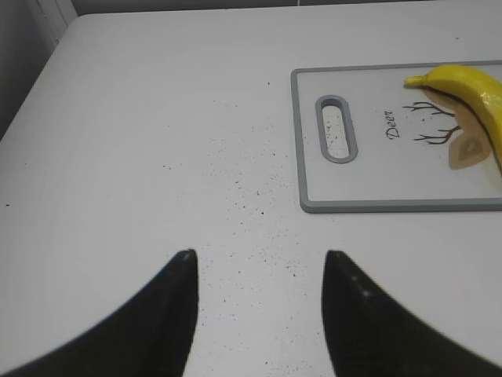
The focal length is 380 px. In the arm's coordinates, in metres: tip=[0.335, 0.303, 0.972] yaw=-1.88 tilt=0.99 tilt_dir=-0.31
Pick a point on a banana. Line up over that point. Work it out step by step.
Banana: at (466, 82)
Going straight down, the gripper lands: below the picture
Error right in the picture ≈ 0.244 m
Error up in the picture ≈ 0.315 m
Picture right, in the arm's axes = (cos(yaw), sin(yaw)) = (cos(-1.88), sin(-1.88)) = (-0.304, -0.953)
Picture up, in the arm's axes = (-sin(yaw), cos(yaw)) = (0.953, -0.304)
Move = error right × picture right + error up × picture up = 0.244 × (-0.304, -0.953) + 0.315 × (0.953, -0.304) = (0.226, -0.328) m
New position = tip + move = (0.335, 0.303) + (0.226, -0.328) = (0.561, -0.025) m
Length of the move = √(0.226² + (-0.328)²) = 0.398 m
Lined up already (within 0.02 m)? 0.398 ≥ 0.02, so no
